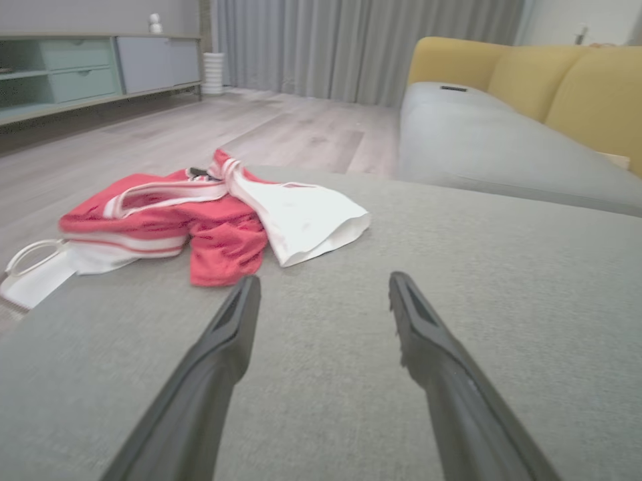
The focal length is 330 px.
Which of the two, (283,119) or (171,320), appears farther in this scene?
(283,119)

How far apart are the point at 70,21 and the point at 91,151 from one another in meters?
1.09

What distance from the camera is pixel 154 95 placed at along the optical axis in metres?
2.98

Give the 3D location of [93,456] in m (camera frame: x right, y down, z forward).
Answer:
(-0.127, 0.121, 0.172)

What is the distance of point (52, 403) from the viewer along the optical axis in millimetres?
192

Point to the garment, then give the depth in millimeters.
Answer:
(196, 214), 299 millimeters

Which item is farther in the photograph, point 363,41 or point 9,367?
point 363,41

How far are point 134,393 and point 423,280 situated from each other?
0.763 feet

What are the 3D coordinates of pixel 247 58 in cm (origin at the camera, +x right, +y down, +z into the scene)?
(-82.2, -205.1, 373.4)

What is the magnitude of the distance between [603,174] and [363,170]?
1.11 meters

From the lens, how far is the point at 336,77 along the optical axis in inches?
144.39

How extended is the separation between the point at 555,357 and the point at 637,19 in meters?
2.10

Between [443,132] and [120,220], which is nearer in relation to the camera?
[120,220]

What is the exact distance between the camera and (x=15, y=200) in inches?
45.04

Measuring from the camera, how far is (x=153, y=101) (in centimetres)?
279.2

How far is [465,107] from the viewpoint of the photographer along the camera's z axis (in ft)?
4.43

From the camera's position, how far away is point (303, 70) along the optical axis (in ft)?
12.10

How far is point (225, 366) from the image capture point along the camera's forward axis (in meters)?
0.08
